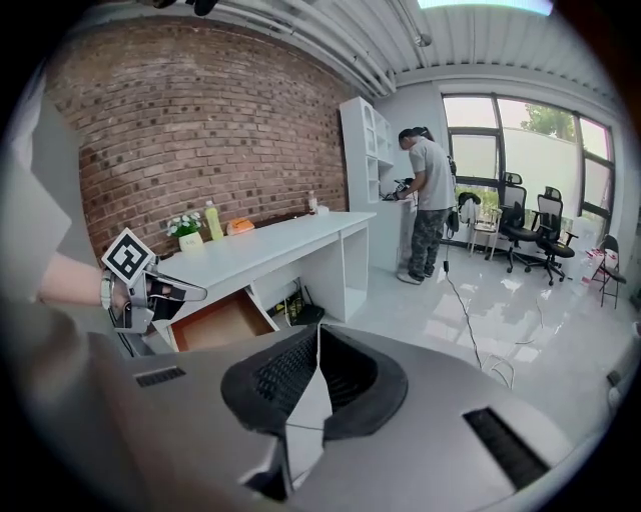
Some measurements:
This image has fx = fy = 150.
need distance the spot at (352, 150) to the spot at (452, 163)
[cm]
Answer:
Around 108.0 cm
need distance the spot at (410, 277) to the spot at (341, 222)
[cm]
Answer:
Around 104.9 cm
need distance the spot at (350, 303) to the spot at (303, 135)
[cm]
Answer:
Around 150.0 cm
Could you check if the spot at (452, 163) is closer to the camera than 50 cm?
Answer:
No
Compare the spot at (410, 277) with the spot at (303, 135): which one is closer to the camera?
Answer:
The spot at (303, 135)
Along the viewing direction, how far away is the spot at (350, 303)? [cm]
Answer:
Around 117.0 cm
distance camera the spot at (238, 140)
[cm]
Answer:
Around 77.7 cm
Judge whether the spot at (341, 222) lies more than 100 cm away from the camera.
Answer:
No
